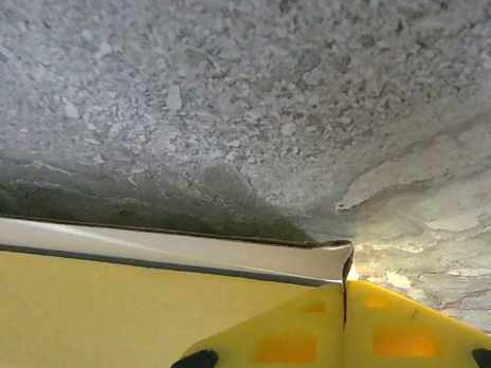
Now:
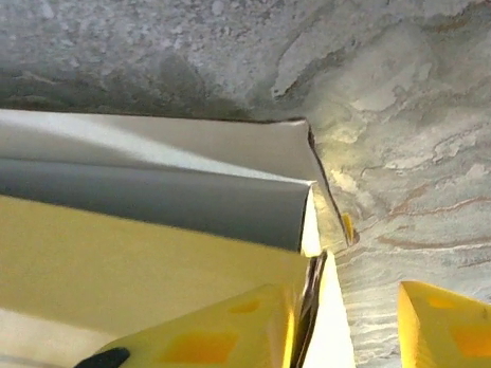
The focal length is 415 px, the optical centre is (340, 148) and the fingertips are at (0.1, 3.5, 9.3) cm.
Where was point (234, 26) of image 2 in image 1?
[304, 148]
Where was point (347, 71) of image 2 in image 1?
[430, 197]
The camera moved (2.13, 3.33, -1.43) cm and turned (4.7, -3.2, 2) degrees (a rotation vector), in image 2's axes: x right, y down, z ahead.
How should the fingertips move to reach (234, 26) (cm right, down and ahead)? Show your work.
Match in image 1: (304, 148)
Lens distortion: small
Corrected for the turn = (304, 148) rotated by (-4.7, 3.2, -2) degrees = (328, 183)
Parallax in y = 183 - 26 = 157 px
Pixels from centre = 183 - 148 = 35 px
Depth = (focal length * move down - pixels from centre * move ahead) / parallax = (415 * 3.33 - 35 * (-1.43)) / 157 = (1381.95 - (-50.05)) / 157 = 1432 / 157 = 9.1 cm
Right of the camera = (x - centre x) * depth / focal length = (234 - 340) * 9.1 / 415 = -2.3 cm
Down from the camera = (y - centre y) * depth / focal length = (26 - 148) * 9.1 / 415 = -2.7 cm
Offset = (right, down, depth) - fingertips = (-2.3, -2.7, 9.1) - (0.1, 3.5, 9.3) = (-2.4, -6.2, -0.2) cm
Between the fingers? no
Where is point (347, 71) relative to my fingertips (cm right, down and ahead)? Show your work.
Match in image 1: (430, 197)
Lens distortion: small
Corrected for the turn = (430, 197) rotated by (-4.7, 3.2, -2) degrees = (458, 229)
Parallax in y = 229 - 71 = 158 px
Pixels from centre = 229 - 148 = 81 px
Depth = (focal length * move down - pixels from centre * move ahead) / parallax = (415 * 3.33 - 81 * (-1.43)) / 158 = (1381.95 - (-115.83)) / 158 = 1497.78 / 158 = 9.5 cm
Right of the camera = (x - centre x) * depth / focal length = (347 - 340) * 9.5 / 415 = 0.2 cm
Down from the camera = (y - centre y) * depth / focal length = (71 - 148) * 9.5 / 415 = -1.8 cm
Offset = (right, down, depth) - fingertips = (0.2, -1.8, 9.5) - (0.1, 3.5, 9.3) = (0.1, -5.3, 0.2) cm
Between the fingers? no
